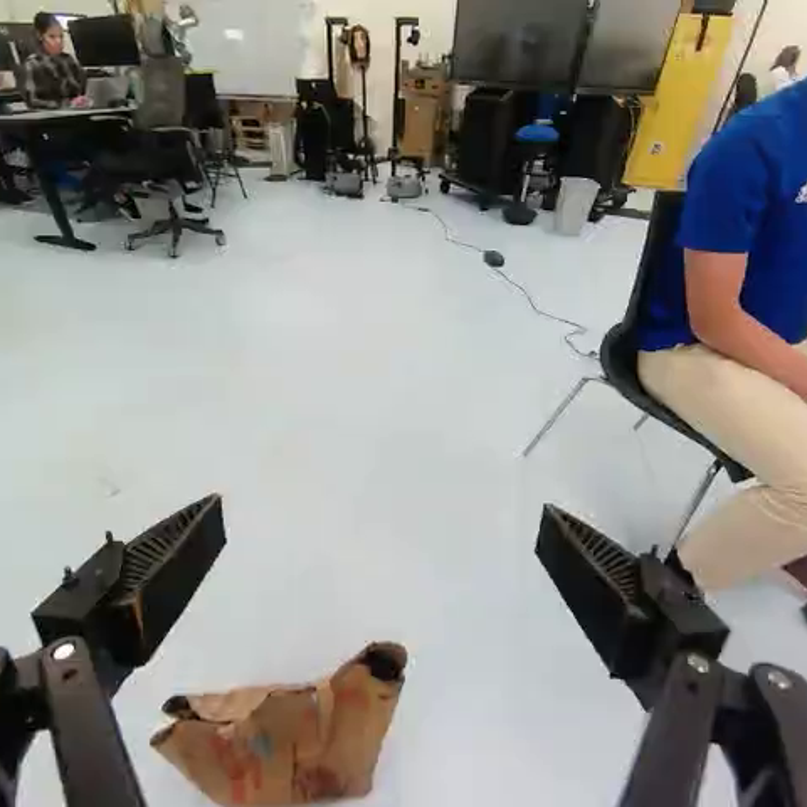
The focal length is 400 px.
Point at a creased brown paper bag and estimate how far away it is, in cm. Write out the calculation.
Location: (254, 743)
Opposite edges: (179, 769), (392, 713)
Size in the image = √((392 - 179)² + (769 - 713)²) = 220 px
Physical size ≈ 30.7 cm
Distance = focal length · physical size / size in the image = 400 · 30.7 / 220 = 55.8 cm
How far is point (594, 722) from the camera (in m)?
0.77
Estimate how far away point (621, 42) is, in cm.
292.6
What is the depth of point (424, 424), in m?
1.43
